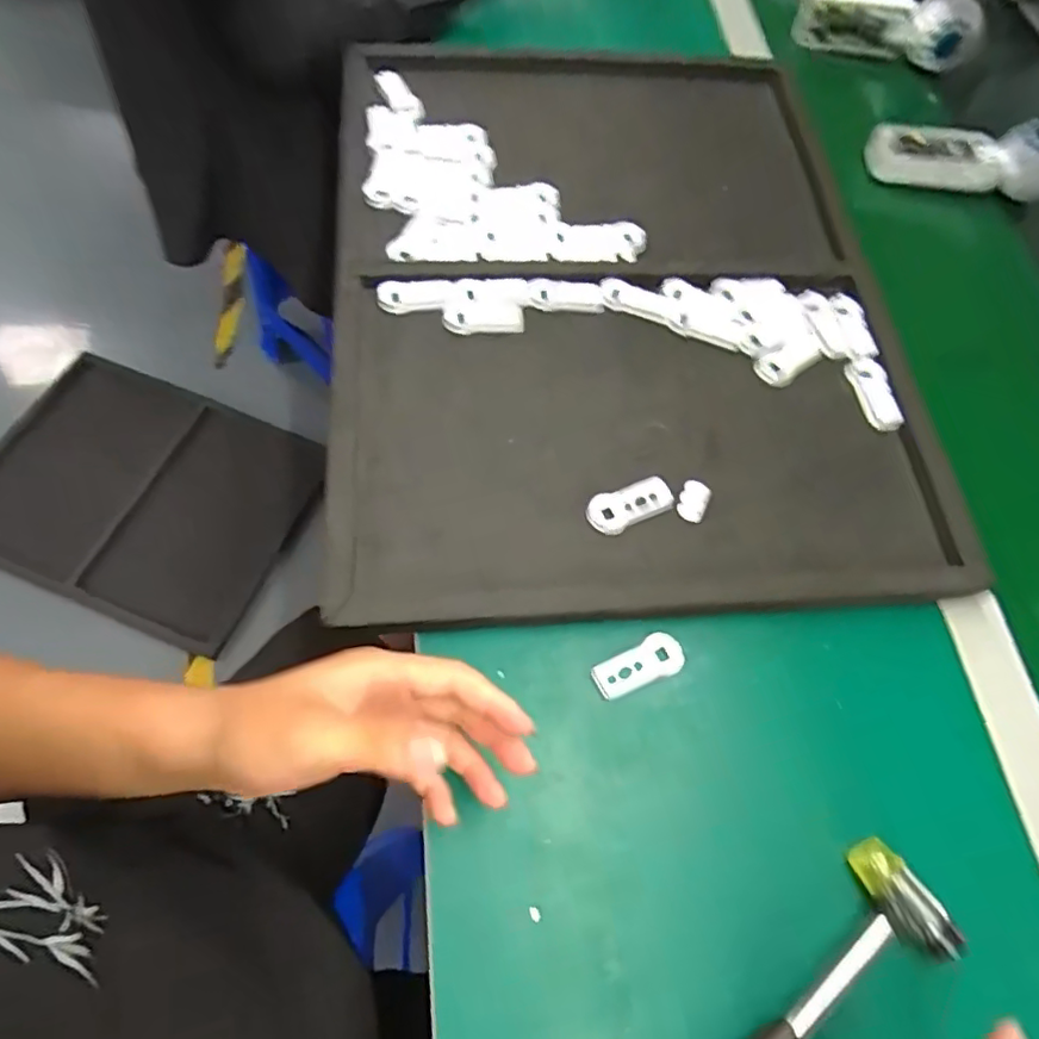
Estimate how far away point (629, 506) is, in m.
0.45
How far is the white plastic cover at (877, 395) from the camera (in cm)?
51.0
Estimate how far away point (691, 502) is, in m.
0.45
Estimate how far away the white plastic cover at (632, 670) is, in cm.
42.1
